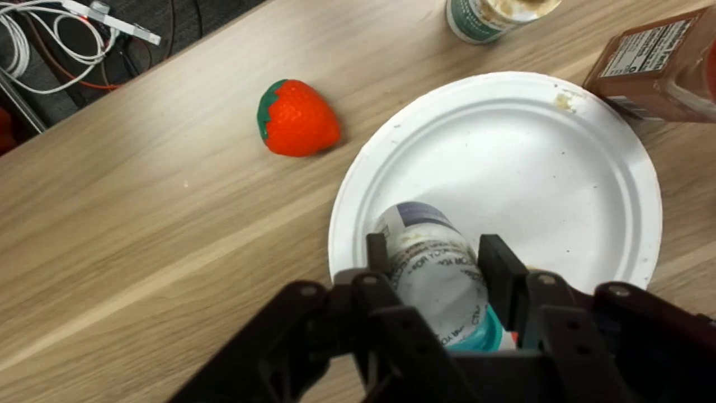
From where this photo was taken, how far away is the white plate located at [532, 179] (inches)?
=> The white plate located at [532, 179] sits about 10.9 inches away.
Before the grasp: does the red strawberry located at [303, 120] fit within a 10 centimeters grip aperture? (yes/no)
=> yes
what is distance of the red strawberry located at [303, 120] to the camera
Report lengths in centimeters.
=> I'd say 23.0 centimeters.
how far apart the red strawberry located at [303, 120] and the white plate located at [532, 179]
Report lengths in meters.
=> Looks like 0.157 meters.
